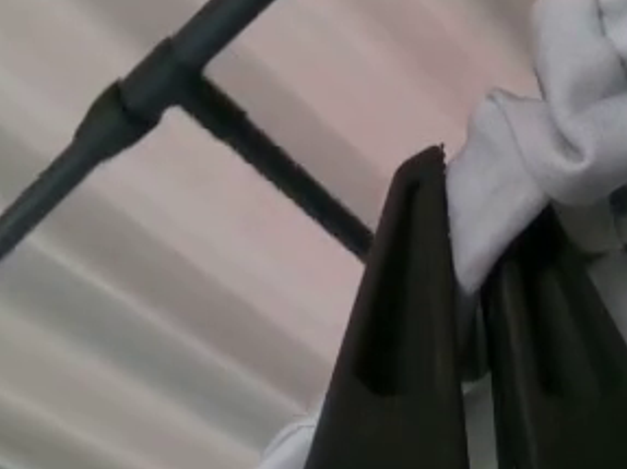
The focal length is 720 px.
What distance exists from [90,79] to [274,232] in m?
0.425

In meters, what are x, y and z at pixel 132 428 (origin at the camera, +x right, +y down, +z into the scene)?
(-0.385, 0.420, 1.628)

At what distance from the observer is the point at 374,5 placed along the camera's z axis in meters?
1.102

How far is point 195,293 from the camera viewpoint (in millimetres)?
1470

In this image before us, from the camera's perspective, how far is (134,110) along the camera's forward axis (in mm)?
435

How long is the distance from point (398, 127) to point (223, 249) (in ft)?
1.422

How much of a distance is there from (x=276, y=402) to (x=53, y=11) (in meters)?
0.896

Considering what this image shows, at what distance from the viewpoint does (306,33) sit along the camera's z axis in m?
1.139

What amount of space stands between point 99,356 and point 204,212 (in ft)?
1.266

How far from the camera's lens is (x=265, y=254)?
1420 mm

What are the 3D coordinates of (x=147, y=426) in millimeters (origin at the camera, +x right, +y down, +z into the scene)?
(-352, 416, 1626)

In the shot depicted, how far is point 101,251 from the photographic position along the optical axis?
1404 mm

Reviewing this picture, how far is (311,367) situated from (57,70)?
79.3 centimetres

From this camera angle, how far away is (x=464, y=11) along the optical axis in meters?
1.085

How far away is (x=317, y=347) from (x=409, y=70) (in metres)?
0.680

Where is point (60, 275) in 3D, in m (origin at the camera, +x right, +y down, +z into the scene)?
(-0.474, 0.076, 1.424)

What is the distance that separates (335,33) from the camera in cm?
113.5

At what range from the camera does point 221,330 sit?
1500 millimetres
